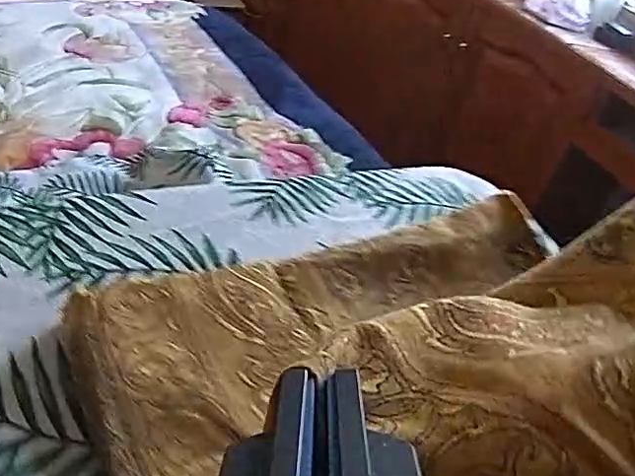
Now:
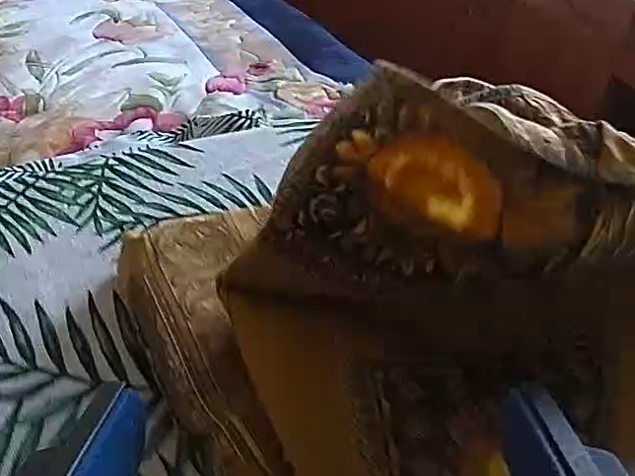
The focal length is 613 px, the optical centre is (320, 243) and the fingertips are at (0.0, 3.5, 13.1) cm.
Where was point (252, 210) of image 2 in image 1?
[197, 273]
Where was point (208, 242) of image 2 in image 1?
[151, 306]
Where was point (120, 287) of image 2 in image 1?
[64, 338]
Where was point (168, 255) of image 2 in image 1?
[111, 316]
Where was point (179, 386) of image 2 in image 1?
[113, 447]
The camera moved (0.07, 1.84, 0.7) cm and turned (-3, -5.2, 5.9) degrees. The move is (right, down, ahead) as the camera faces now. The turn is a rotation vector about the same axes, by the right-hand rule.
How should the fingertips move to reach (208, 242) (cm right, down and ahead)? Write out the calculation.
In image 1: (151, 306)
Lens distortion: small
With the camera's turn undone = (151, 306) rotated by (3, 5.2, -5.9) degrees = (216, 287)
Shift in y = 287 − 242 = 45 px
Pixels from centre = 287 − 243 = 44 px
Depth = (focal length × move down − pixels from centre × move ahead) ÷ shift = (613 × 1.84 − 44 × 0.7) ÷ 45 = (1127.92 − 30.8) ÷ 45 = 1097.12 ÷ 45 = 24.4 cm
Right of the camera = (x − centre x) × depth ÷ focal length = (208 − 320) × 24.4 ÷ 613 = -4.5 cm
Down from the camera = (y − centre y) × depth ÷ focal length = (242 − 243) × 24.4 ÷ 613 = 0.0 cm
Offset = (right, down, depth) − fingertips = (-4.5, 0.0, 24.4) − (0.0, 3.5, 13.1) = (-4.5, -3.5, 11.3) cm
Is that point where the fingertips would close? no
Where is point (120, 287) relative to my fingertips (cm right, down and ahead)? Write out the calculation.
In image 1: (64, 338)
Lens distortion: too large to triangulate
Depth by eye ≈ 23.3 cm
Right of the camera ≈ -7.9 cm
Down from the camera ≈ 1.7 cm
Offset = (right, down, depth) − fingertips = (-7.9, 1.7, 23.3) − (0.0, 3.5, 13.1) = (-7.9, -1.8, 10.2) cm
Is that point where the fingertips would close? no
